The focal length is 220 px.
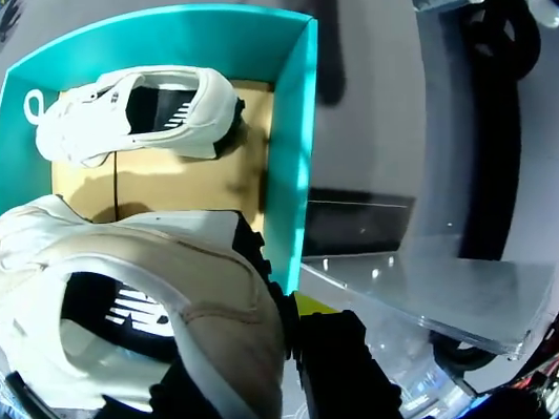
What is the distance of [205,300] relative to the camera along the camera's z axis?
0.069 meters

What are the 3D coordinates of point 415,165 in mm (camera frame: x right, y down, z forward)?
(243, -79, 339)

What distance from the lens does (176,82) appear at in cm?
18.0

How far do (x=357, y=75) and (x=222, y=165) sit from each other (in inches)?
9.68

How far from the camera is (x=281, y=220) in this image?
20.6 cm

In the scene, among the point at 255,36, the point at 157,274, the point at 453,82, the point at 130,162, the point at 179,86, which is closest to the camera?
the point at 157,274

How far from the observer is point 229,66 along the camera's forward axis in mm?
211

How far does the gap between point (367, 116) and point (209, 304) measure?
33.1cm

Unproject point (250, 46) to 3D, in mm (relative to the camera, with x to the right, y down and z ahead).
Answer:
(-28, -156, 171)

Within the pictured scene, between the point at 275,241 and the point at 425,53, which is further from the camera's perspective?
the point at 425,53

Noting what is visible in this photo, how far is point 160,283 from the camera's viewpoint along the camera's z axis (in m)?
0.068

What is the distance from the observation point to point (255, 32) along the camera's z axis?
0.146 meters

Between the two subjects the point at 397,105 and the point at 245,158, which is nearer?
the point at 245,158

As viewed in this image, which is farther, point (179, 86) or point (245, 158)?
point (245, 158)

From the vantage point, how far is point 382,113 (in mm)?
305

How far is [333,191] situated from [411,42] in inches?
13.91

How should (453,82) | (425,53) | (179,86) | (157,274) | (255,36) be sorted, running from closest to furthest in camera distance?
(157,274) < (255,36) < (179,86) < (425,53) < (453,82)

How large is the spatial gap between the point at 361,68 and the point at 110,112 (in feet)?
1.112

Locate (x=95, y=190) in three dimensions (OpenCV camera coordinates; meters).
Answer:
(-0.262, -0.027, 0.235)

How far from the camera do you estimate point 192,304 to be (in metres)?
0.066

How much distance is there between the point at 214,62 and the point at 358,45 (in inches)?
9.29

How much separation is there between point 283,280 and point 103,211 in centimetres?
26.6

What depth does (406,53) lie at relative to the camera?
0.944 ft
